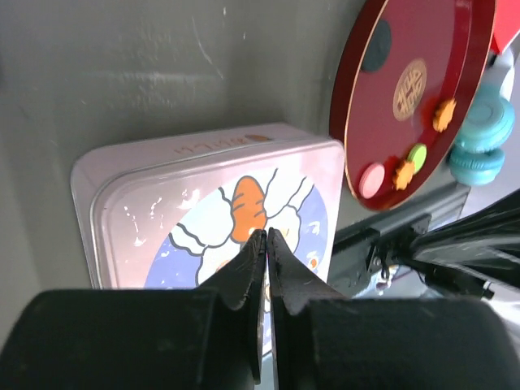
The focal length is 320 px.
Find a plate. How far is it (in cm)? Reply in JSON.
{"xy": [455, 48], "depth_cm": 40.9}
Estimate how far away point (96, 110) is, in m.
0.18
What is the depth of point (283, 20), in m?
0.23
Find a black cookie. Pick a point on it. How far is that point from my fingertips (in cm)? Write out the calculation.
Where the fingertips would meet: pixel (266, 236), depth ≈ 14.9 cm
Black cookie: pixel (377, 44), depth ≈ 28.3 cm
Forward = object depth - fingertip depth = 28.3 - 14.9 = 13.4 cm
Right of the fingertips ≈ 10.1 cm
Down from the fingertips ≈ -15.5 cm
Distance = √(forward² + right² + down²) = √(13.4² + 10.1² + (-15.5)²) = 22.8 cm
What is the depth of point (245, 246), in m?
0.12
